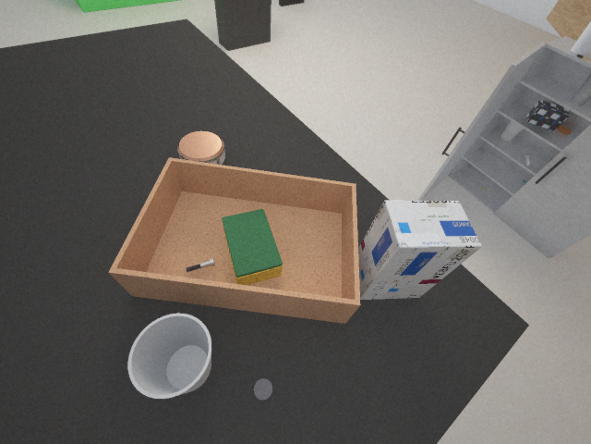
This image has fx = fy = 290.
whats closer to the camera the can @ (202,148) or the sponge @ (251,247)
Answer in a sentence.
It looks like the sponge is nearer.
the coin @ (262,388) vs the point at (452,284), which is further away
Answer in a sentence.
The point at (452,284) is further away.
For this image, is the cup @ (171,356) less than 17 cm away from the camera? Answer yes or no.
no
